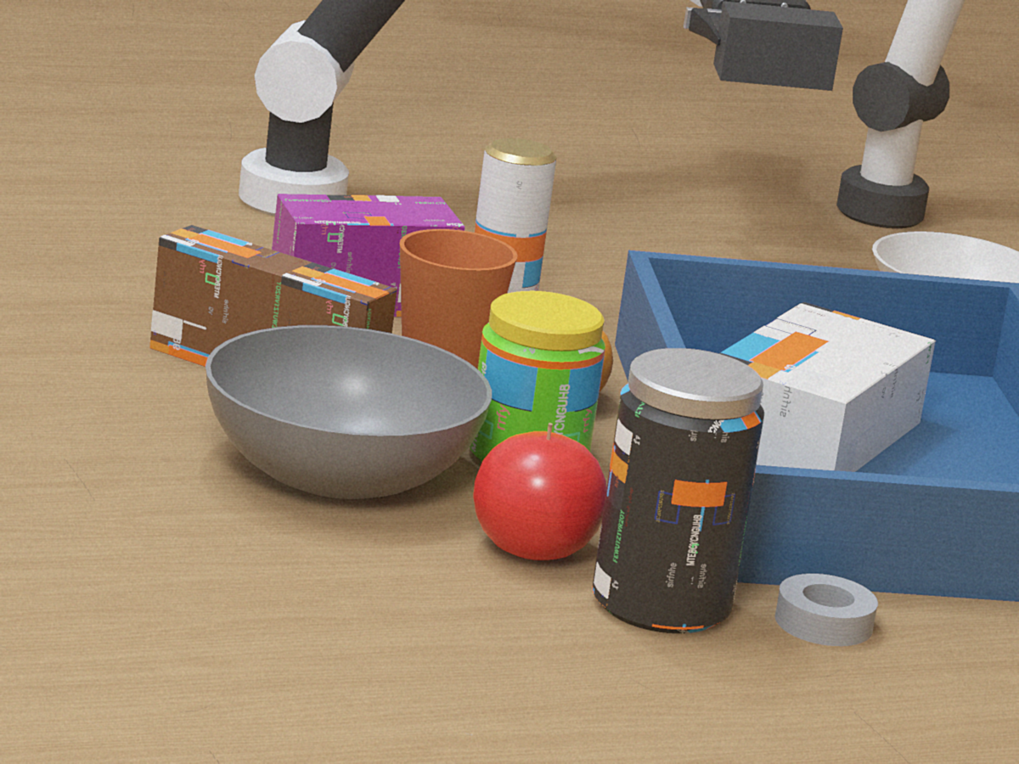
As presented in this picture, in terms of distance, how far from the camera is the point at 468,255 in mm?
2150

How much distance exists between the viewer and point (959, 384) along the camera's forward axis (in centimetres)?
224.9

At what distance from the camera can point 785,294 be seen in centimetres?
223.2

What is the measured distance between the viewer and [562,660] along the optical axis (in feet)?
5.748

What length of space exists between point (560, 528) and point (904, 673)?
225 mm

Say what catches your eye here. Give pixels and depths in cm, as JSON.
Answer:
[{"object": "box", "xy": [834, 387], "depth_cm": 202.9}, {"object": "bowl", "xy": [346, 399], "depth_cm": 202.1}]

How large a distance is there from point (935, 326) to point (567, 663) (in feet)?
2.012

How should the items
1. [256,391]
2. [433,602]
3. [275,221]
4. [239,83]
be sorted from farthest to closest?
[239,83]
[275,221]
[256,391]
[433,602]

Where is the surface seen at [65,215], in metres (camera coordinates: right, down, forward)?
(-0.347, -0.131, 2.365)

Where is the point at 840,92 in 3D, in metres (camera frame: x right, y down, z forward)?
(0.326, -0.285, 2.982)

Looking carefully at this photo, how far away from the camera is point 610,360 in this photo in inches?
82.94

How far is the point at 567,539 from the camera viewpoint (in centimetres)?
184.6

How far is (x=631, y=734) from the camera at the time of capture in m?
1.678

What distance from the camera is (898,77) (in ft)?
8.350

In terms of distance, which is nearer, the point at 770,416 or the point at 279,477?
the point at 279,477

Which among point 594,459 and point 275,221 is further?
point 275,221

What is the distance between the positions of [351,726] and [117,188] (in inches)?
35.19

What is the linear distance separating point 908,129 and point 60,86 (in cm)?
74.7
